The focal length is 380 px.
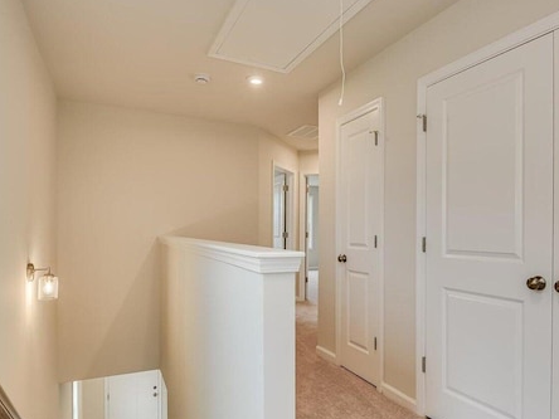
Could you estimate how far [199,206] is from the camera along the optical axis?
433 centimetres

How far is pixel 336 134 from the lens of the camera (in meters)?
3.05

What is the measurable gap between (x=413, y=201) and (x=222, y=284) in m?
1.21

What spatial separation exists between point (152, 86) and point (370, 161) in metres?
2.02

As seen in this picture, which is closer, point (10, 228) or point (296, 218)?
point (10, 228)

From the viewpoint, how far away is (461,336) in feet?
6.00

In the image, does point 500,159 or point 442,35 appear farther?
point 442,35

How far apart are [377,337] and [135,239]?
2720 millimetres

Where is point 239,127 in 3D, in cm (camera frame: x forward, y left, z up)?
(459, 44, 95)

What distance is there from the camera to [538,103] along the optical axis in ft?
5.04

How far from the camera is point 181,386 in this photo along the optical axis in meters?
2.74

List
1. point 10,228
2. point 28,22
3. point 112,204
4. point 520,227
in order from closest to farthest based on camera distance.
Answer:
point 520,227, point 10,228, point 28,22, point 112,204

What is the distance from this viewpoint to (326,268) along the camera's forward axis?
3080mm

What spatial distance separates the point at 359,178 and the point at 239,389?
1.72 meters

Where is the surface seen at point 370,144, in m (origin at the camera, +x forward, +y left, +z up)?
(2.61, -0.64, 0.45)

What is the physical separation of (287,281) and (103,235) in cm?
315

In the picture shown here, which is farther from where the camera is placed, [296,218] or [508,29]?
[296,218]

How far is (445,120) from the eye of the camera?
199 cm

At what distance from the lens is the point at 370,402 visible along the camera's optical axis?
7.39 feet

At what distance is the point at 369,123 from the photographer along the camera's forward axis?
104 inches

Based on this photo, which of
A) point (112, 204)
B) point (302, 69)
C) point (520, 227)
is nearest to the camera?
point (520, 227)

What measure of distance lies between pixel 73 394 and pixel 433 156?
4.68m

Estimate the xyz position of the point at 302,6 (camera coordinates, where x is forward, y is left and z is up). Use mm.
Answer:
(2060, -133, 1063)
